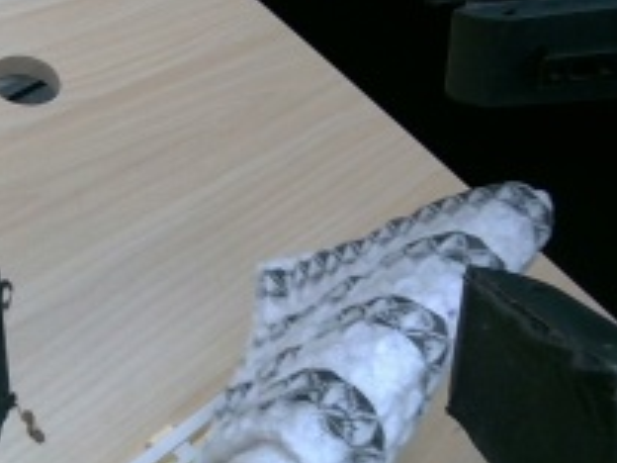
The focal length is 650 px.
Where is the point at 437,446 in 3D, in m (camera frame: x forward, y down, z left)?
(0.392, 0.126, -0.073)

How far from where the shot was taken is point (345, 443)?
0.455ft

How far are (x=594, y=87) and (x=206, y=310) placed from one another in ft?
0.837

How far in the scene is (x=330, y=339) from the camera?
6.63 inches

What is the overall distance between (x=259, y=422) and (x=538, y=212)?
0.119 m

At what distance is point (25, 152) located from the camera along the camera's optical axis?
0.385 meters

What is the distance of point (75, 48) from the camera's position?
46.1 cm

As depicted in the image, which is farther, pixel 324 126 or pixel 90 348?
pixel 324 126

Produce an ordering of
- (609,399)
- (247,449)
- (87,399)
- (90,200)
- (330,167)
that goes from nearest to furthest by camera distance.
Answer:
1. (609,399)
2. (247,449)
3. (87,399)
4. (90,200)
5. (330,167)

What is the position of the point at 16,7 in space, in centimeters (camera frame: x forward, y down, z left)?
(46.0, -17.0, 21.9)

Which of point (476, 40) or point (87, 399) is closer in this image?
point (476, 40)

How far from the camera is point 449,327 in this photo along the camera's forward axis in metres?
0.175

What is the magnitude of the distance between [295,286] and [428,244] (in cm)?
6.6

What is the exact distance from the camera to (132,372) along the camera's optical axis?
33.3 centimetres

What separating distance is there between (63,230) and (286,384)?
25.5 centimetres

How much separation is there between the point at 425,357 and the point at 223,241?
0.261 meters

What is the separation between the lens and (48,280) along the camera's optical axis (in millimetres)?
342

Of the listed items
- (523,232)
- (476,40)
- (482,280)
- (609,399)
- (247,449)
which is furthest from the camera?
(523,232)

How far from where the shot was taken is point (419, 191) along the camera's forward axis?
1.715ft

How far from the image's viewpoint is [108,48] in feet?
1.553

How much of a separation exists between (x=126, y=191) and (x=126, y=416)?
15.0 cm

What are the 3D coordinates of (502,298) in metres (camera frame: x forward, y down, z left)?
(0.095, 0.009, -0.026)

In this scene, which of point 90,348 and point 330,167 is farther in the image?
point 330,167
